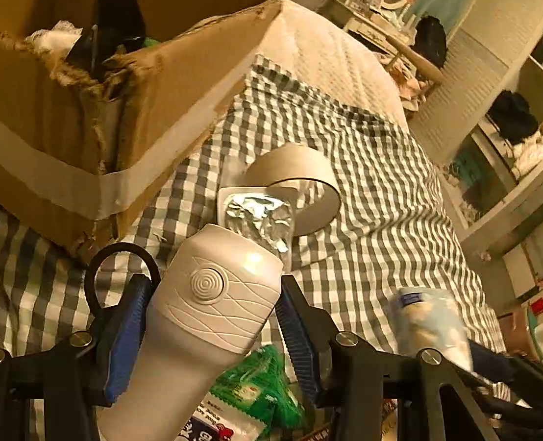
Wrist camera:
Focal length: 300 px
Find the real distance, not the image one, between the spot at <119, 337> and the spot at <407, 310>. About 6.5 inches.
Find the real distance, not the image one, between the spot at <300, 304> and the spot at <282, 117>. About 12.1 inches.
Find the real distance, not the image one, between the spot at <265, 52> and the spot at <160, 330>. About 16.7 inches.
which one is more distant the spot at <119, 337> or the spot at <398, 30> The spot at <398, 30>.
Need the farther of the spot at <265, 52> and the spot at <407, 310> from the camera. The spot at <265, 52>.
